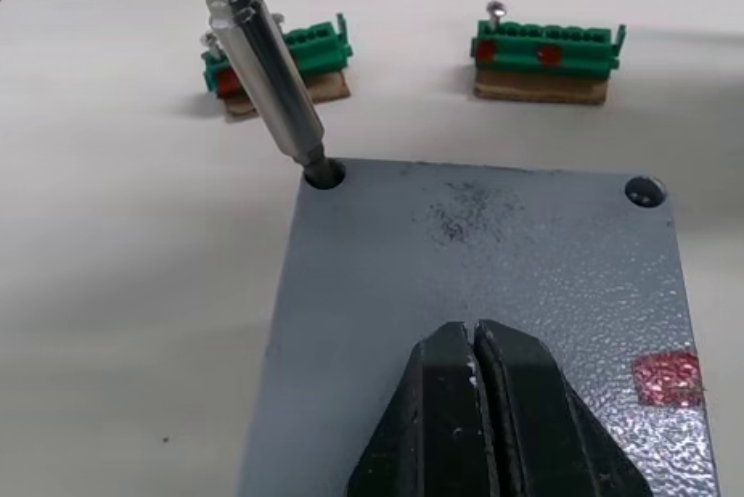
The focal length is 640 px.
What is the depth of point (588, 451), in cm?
7.0
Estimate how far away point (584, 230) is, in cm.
11.4
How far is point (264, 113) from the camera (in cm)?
12.7
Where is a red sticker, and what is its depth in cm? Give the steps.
Position in the image: (666, 378)
Opposite edges: (633, 378), (701, 378)
Apparent size = 701 - 633 = 68 px
Physical size ≈ 1.1 cm
Distance = focal length × physical size / apparent size = 640 × 1.1 / 68 = 10.4 cm
